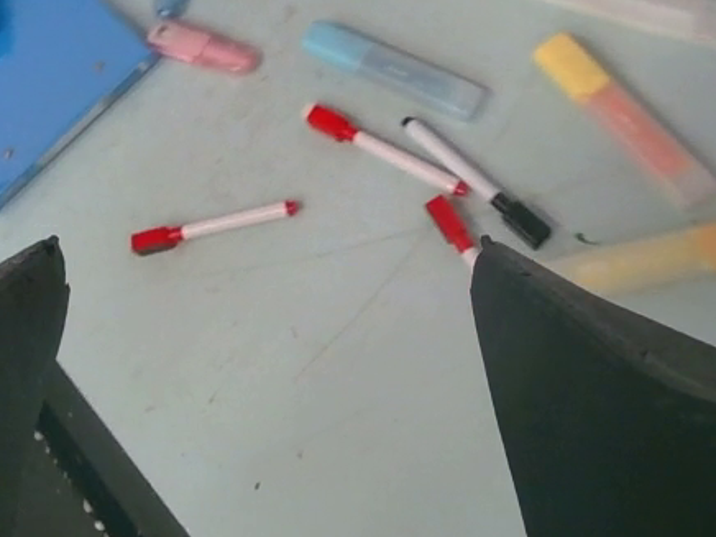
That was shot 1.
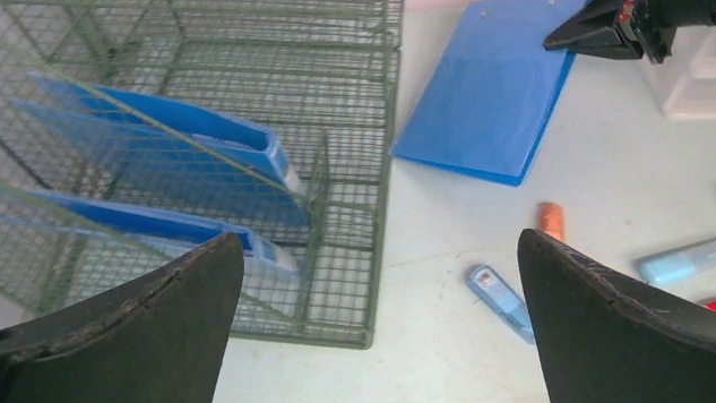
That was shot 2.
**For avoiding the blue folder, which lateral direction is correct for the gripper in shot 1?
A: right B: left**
A

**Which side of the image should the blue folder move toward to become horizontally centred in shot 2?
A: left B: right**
A

